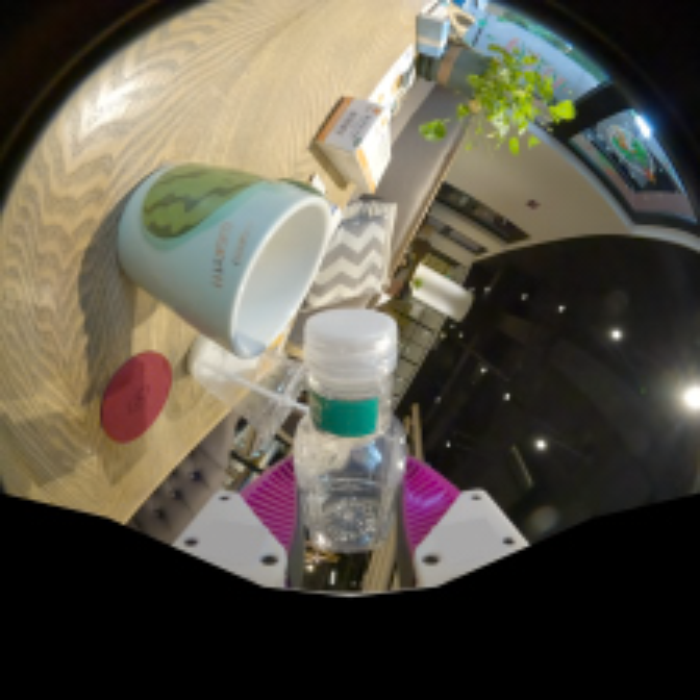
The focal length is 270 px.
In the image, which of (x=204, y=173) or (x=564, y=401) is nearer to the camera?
(x=204, y=173)

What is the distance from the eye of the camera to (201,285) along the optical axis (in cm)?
8.7

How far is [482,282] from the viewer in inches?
215.20

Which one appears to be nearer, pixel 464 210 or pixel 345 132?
pixel 345 132

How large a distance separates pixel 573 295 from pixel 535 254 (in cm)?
107.4

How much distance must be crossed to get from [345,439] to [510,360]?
14.295 feet

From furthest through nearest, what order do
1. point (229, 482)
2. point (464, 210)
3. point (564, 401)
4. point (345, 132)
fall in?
1. point (464, 210)
2. point (229, 482)
3. point (564, 401)
4. point (345, 132)

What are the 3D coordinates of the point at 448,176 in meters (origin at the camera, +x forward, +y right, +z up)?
(2.667, 1.189, 2.093)

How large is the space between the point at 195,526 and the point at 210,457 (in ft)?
2.547

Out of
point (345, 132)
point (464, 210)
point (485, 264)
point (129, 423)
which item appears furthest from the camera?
point (485, 264)

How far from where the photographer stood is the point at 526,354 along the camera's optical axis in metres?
3.345

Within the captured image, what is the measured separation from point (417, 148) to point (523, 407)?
3.163 m

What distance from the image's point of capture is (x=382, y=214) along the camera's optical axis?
45.07 inches

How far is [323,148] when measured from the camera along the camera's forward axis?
239 millimetres

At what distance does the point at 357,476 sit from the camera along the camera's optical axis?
10.0 centimetres

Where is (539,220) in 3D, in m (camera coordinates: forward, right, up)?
(2.341, 2.212, 1.511)

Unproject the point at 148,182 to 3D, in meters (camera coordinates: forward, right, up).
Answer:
(0.089, -0.105, 0.086)

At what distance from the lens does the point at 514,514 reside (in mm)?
2113

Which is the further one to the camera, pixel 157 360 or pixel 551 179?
pixel 551 179

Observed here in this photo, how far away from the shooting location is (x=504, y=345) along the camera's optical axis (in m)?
4.050

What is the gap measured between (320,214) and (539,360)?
3.858 m

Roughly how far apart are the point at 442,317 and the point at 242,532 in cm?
650.4

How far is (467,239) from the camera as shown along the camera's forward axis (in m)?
5.136
